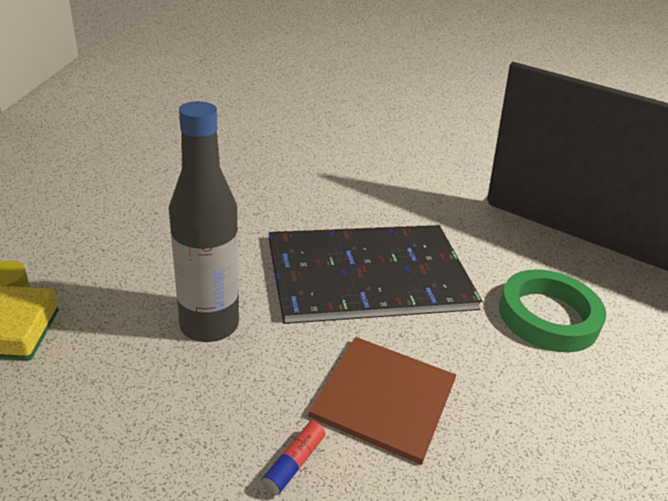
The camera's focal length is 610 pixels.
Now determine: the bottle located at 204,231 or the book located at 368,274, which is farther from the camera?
The book

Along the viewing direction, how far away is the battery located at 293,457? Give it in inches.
19.1 in

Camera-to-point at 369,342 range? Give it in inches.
24.0 in

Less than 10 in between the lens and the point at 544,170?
No

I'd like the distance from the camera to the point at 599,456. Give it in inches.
20.9 in

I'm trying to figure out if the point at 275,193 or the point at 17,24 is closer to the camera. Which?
The point at 275,193

